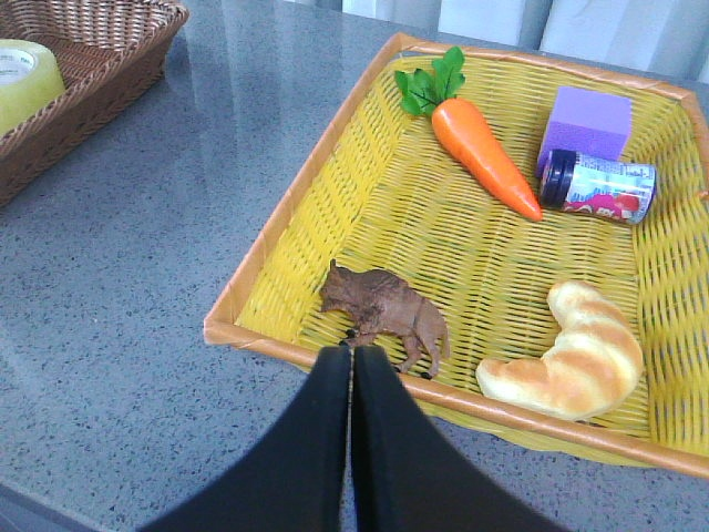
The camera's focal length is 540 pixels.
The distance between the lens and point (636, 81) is 50 cm.
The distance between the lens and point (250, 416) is 33 cm.
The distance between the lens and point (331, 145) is 40 cm.
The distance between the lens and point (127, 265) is 40 cm.
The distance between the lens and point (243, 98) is 57 cm.
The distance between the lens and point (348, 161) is 42 cm.
